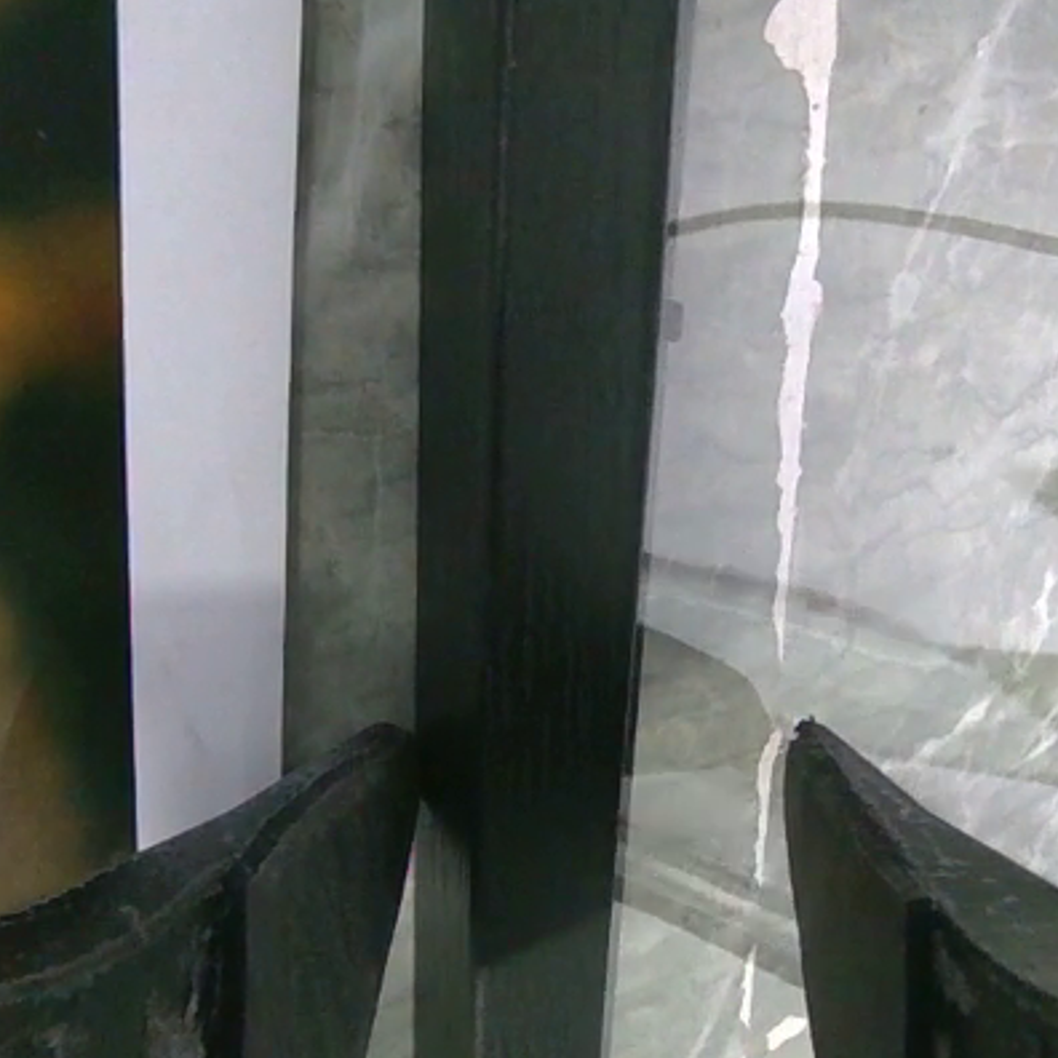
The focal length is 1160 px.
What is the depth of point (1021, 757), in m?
0.208
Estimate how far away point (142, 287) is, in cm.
11.7
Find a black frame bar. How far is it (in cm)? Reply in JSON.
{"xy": [546, 28], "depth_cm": 11.7}
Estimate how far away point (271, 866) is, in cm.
9.8
